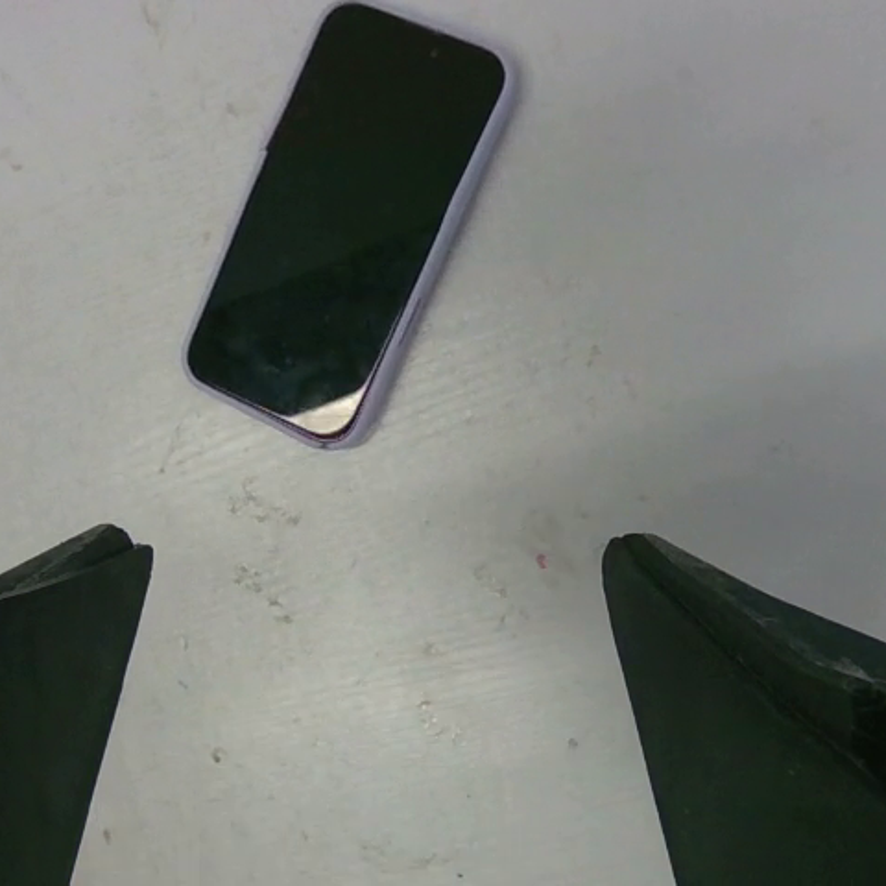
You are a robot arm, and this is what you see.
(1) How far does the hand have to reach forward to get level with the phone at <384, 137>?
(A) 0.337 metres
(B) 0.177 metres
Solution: (B)
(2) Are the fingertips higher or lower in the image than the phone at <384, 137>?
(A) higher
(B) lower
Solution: (B)
